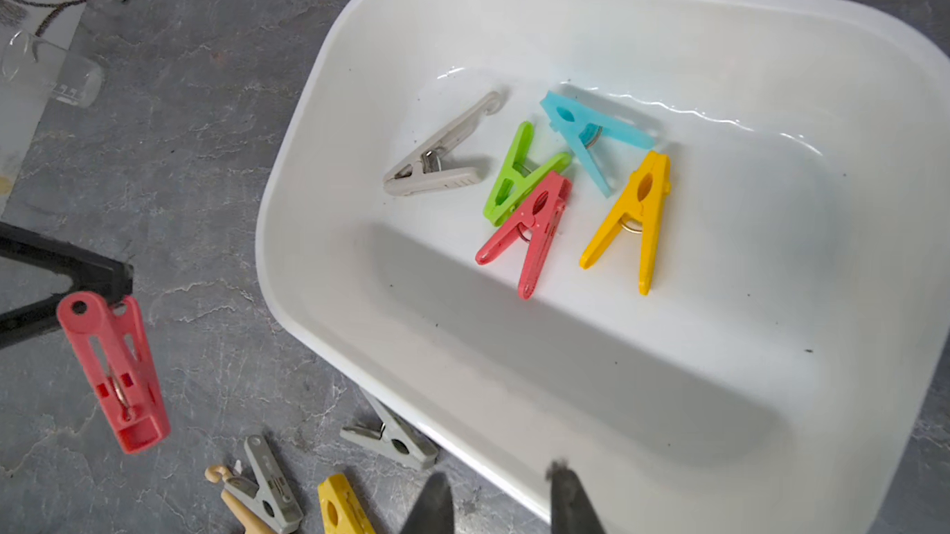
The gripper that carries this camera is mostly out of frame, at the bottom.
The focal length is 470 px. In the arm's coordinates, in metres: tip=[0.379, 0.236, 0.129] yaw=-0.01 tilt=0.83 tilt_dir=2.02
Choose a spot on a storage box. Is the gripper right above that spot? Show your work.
Storage box: at (608, 410)
Spot straight below the gripper: (611, 440)
Gap right in the image: about -0.002 m
Gap up in the image: about 0.010 m
Image right, in the arm's axes = (cos(yaw), sin(yaw)) = (cos(-0.01), sin(-0.01)) = (1.000, -0.010)
Image up, in the arm's axes = (-sin(yaw), cos(yaw)) = (0.010, 1.000)
Move = gap right * image right + gap up * image up = -0.002 * (1.000, -0.010) + 0.010 * (0.010, 1.000) = (-0.002, 0.010) m
Target = tip + move = (0.379, 0.236) + (-0.002, 0.010) = (0.377, 0.246) m
Length of the move = sqrt((-0.002)^2 + 0.010^2) = 0.010 m
Lined up (within 0.02 m)? 0.010 < 0.02, so yes
